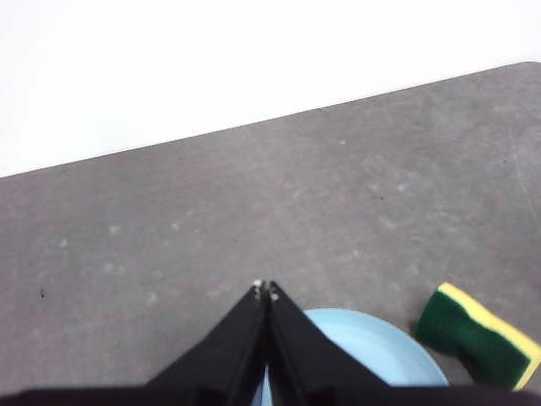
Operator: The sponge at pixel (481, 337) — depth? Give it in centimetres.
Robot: 43.7 centimetres
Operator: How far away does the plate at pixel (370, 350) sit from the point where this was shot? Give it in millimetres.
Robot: 470 millimetres
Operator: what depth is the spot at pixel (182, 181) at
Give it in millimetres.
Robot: 722 millimetres
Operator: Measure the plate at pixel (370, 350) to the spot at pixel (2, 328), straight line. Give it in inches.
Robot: 15.6 inches
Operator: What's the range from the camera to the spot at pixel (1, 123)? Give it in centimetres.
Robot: 68.5 centimetres
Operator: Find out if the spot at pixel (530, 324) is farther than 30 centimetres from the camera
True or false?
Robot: true
